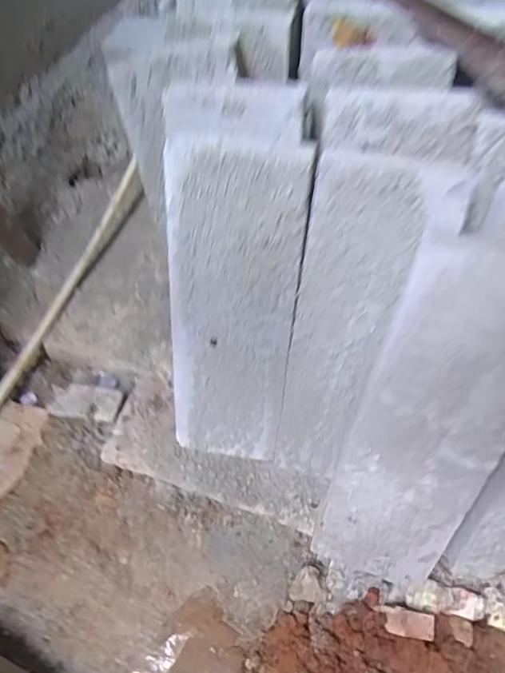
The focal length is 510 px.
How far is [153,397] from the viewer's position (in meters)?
1.113

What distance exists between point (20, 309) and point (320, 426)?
80.0 cm

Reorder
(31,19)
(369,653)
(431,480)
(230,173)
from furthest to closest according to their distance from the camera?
(31,19), (369,653), (431,480), (230,173)

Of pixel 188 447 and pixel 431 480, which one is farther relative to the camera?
pixel 188 447

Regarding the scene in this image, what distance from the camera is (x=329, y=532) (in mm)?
855

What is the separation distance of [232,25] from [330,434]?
0.682m

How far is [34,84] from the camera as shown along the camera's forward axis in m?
1.610

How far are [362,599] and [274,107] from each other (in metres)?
0.823

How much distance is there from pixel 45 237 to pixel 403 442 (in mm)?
1053

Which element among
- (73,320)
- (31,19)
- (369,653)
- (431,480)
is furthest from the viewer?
(31,19)

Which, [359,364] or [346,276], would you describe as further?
[359,364]

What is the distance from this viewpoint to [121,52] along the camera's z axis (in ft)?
5.716

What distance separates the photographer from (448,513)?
77.5cm

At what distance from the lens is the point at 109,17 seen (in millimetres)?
1800

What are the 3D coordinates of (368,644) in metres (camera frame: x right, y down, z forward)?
(0.193, 0.511, 0.850)

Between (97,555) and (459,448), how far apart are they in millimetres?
690

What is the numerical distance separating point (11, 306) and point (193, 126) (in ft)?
2.520

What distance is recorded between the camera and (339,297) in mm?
755

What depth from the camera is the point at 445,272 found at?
618 millimetres

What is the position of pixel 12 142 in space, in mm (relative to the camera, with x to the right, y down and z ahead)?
(-704, -568, 1501)

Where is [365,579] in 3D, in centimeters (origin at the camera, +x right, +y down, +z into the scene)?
(20.1, 43.1, 91.1)

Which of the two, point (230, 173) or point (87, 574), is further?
point (87, 574)

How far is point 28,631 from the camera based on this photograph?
90.8 centimetres
